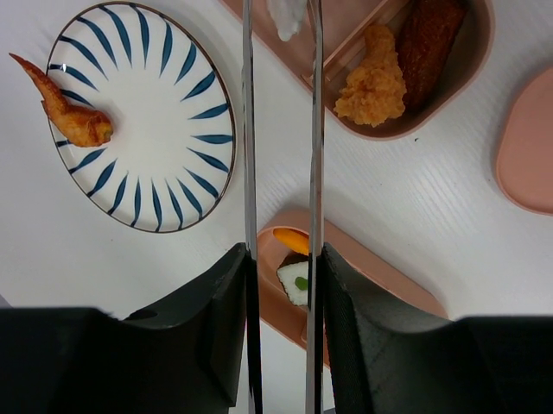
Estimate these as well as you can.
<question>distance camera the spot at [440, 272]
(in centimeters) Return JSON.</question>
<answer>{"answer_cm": 28.0}</answer>
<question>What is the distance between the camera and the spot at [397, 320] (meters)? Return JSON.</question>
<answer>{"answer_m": 0.070}</answer>
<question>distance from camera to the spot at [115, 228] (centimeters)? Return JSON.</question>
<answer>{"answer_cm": 38.0}</answer>
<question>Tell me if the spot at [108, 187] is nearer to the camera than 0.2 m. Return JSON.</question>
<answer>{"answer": false}</answer>
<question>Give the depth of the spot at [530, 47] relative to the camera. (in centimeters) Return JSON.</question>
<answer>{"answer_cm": 20.8}</answer>
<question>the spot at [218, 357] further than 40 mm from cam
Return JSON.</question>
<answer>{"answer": true}</answer>
